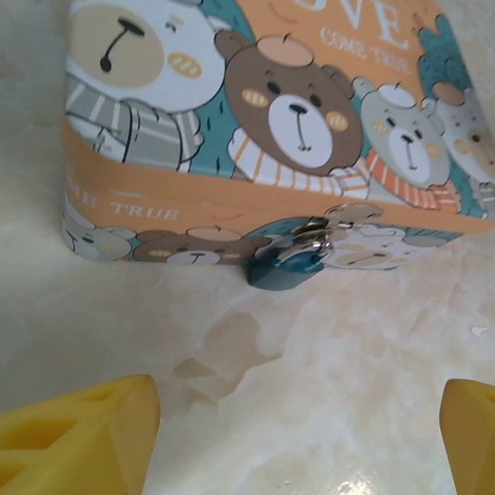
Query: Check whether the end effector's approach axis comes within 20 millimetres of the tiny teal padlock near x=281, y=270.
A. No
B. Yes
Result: B
